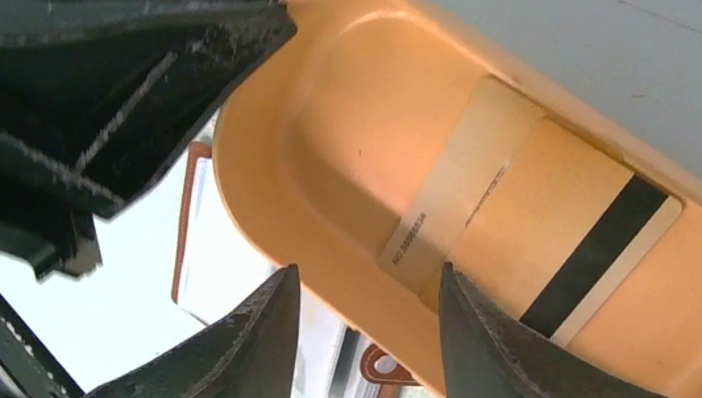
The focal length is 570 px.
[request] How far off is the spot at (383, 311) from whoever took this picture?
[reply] 0.211 metres.
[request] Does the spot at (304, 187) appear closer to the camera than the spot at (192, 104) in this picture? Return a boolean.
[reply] False
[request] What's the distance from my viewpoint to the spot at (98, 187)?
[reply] 0.173 metres.
